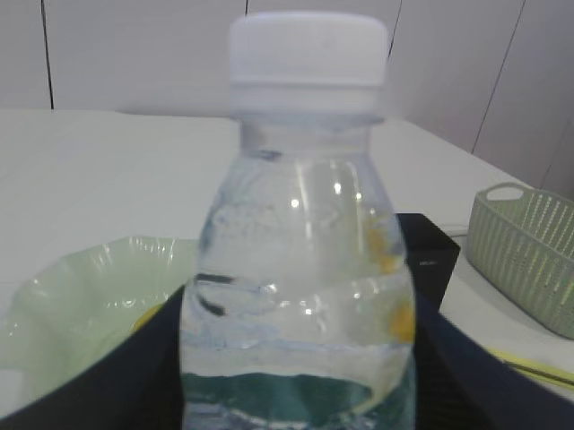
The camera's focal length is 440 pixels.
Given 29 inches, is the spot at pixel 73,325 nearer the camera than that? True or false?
true
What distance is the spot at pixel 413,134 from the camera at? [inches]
44.5 inches
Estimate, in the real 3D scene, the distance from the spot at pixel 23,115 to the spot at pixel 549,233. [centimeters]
94.6 centimeters
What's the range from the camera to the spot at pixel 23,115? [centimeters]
87.6 centimeters
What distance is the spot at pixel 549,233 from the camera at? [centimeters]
62.7 centimeters
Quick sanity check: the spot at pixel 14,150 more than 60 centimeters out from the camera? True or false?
true
